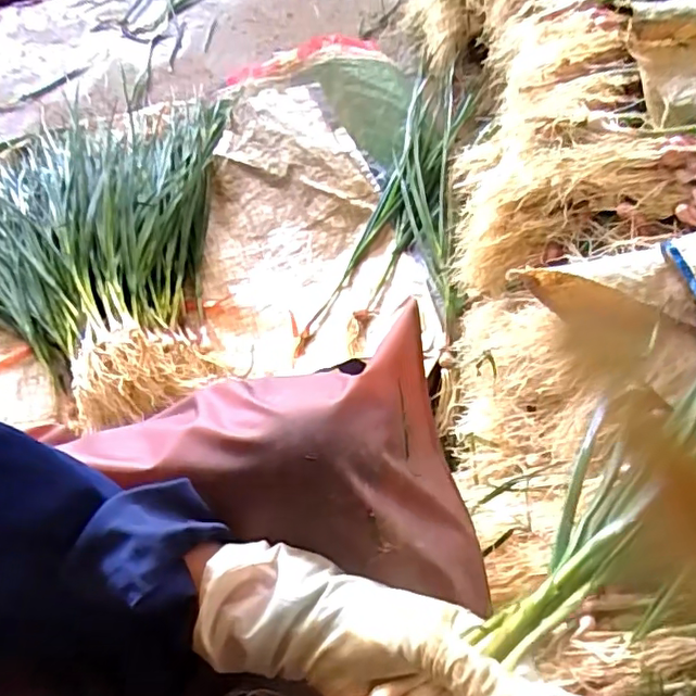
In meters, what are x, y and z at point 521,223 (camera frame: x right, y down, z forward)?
(0.178, -0.127, 0.637)

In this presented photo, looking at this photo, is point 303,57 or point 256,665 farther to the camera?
point 303,57

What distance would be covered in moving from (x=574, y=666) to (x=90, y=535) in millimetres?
337

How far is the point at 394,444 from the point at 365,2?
117.7 centimetres

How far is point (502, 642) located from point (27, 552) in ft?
0.78

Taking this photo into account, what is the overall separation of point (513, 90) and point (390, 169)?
20.5 centimetres

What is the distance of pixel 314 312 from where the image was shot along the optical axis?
2.860 ft

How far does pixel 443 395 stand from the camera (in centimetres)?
75.1

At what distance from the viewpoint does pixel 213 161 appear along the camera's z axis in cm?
98.2

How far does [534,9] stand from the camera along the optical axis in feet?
2.82

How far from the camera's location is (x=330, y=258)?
90.7cm

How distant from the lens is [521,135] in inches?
26.72

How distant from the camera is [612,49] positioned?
691 mm

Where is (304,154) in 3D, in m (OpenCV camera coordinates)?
(-0.065, -0.289, 0.934)

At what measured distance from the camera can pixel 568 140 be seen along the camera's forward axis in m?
0.63

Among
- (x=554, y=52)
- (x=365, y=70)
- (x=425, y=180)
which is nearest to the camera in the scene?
(x=554, y=52)

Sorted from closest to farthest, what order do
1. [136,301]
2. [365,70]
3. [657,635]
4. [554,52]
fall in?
[657,635]
[554,52]
[136,301]
[365,70]

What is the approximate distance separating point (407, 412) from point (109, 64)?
3.483 feet

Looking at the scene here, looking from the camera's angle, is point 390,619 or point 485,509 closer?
point 390,619

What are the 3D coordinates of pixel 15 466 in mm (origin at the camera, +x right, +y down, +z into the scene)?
(-165, 59, 309)

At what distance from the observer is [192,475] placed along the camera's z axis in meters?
0.36

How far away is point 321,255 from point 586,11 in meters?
0.45

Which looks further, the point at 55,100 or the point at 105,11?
the point at 105,11
